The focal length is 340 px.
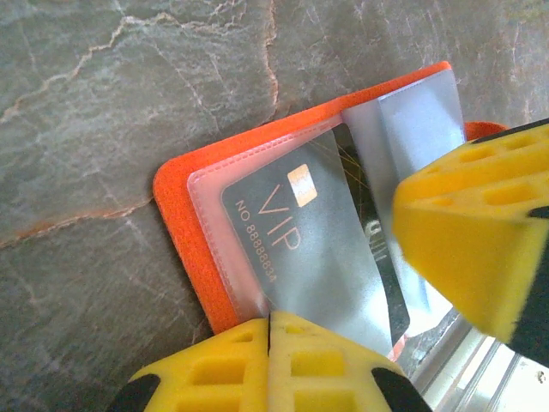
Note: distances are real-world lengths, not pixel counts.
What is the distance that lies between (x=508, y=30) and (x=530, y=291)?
282 mm

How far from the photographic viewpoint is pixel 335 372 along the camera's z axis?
7.1cm

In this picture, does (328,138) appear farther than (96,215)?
Yes

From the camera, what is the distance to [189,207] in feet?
0.264

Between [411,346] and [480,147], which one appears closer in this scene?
[480,147]

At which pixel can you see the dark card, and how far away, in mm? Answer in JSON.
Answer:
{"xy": [309, 249], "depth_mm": 101}

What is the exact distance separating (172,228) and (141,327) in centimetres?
2.3

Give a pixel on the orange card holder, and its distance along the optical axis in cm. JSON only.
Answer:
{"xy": [182, 233], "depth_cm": 8.0}

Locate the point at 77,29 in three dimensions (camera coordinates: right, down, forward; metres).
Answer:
(-0.041, -0.037, 0.071)

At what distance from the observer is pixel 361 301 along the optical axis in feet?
0.370

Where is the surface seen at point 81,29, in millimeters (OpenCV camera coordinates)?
(-40, -38, 71)

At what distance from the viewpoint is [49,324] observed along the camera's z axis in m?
0.065

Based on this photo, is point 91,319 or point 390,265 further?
point 390,265

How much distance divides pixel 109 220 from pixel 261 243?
3.8 cm

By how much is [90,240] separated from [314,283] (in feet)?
0.203

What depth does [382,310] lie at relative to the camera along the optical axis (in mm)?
119

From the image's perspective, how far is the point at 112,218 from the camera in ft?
0.241

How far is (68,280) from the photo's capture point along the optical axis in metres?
0.068

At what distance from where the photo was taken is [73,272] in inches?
2.69
